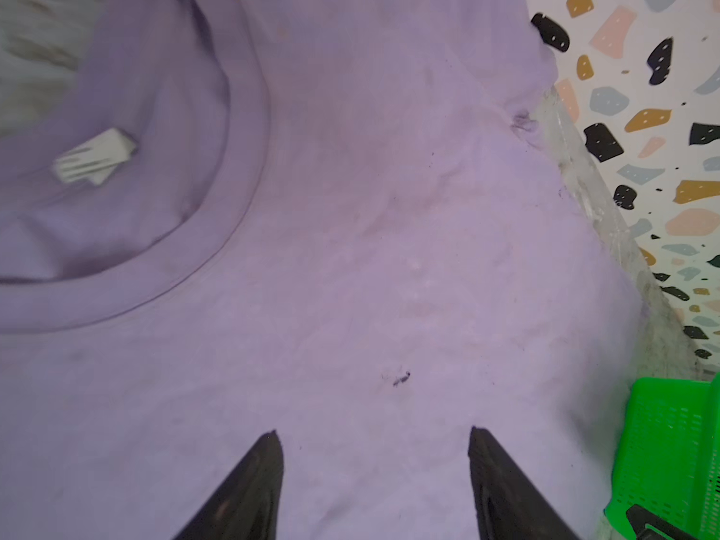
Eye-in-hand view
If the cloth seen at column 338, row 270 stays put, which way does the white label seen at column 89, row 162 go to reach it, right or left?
right
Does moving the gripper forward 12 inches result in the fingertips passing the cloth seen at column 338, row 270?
Yes
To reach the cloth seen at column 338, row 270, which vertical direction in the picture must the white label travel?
down
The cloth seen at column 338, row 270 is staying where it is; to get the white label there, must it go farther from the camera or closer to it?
farther
